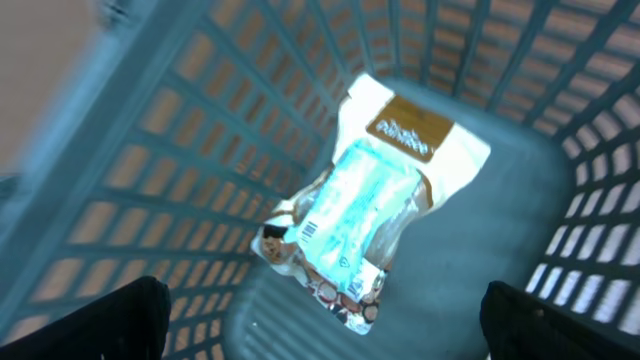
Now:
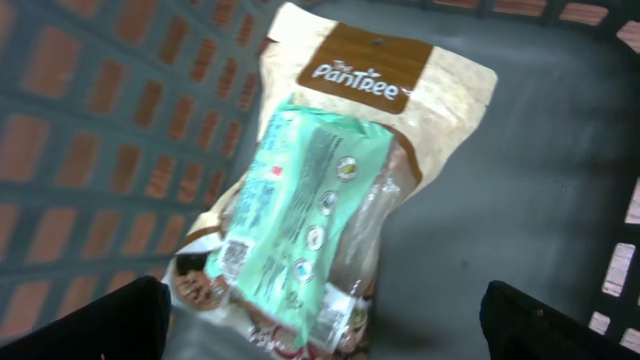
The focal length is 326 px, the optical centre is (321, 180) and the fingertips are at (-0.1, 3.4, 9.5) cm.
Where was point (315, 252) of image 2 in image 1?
[363, 236]
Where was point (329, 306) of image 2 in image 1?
[362, 272]
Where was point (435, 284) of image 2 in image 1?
[428, 273]
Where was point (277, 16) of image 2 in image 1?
[356, 80]
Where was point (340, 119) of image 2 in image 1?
[390, 160]
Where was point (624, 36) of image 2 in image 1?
[565, 146]
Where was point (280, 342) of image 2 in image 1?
[323, 292]
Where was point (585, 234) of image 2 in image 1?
[525, 257]
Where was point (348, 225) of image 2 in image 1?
[383, 225]
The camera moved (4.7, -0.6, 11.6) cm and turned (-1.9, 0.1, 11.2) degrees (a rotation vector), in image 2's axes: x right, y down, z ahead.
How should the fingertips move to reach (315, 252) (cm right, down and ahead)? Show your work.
Match in image 1: (363, 236)
Lens distortion: small
Corrected for the turn = (363, 236) rotated by (1.9, -0.1, -11.2) degrees = (371, 216)
Parallax in x = 371 − 315 = 56 px
Pixels from centre = 371 − 321 = 50 px
Depth = (focal length × move right − pixels from centre × move ahead) ÷ parallax = (326 × 4.7 − 50 × 11.6) ÷ 56 = (1532.2 − 580) ÷ 56 = 952.2 ÷ 56 = 17.0 cm
Right of the camera = (x − centre x) × depth ÷ focal length = (315 − 321) × 17.0 ÷ 326 = -0.3 cm
Down from the camera = (y − centre y) × depth ÷ focal length = (252 − 180) × 17.0 ÷ 326 = 3.8 cm
From the fingertips = (right, down, depth) − fingertips = (-0.3, 3.8, 17.0) − (-0.1, 3.4, 9.5) = (-0.2, 0.4, 7.5) cm
Would closing now pinch that exact spot? no
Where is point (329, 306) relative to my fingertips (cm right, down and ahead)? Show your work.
Match in image 1: (362, 272)
Lens distortion: small
Corrected for the turn = (362, 272) rotated by (1.9, -0.1, -11.2) degrees = (377, 251)
Parallax in y = 251 − 306 = -55 px
Pixels from centre = 251 − 180 = 71 px
Depth = (focal length × move down − pixels from centre × move ahead) ÷ parallax = (326 × (-0.6) − 71 × 11.6) ÷ (-55) = (-195.6 − 823.6) ÷ (-55) = -1019.2 ÷ (-55) = 18.5 cm
Right of the camera = (x − centre x) × depth ÷ focal length = (329 − 321) × 18.5 ÷ 326 = 0.5 cm
Down from the camera = (y − centre y) × depth ÷ focal length = (306 − 180) × 18.5 ÷ 326 = 7.2 cm
From the fingertips = (right, down, depth) − fingertips = (0.5, 7.2, 18.5) − (-0.1, 3.4, 9.5) = (0.6, 3.8, 9.0) cm
Would closing now pinch that exact spot? no
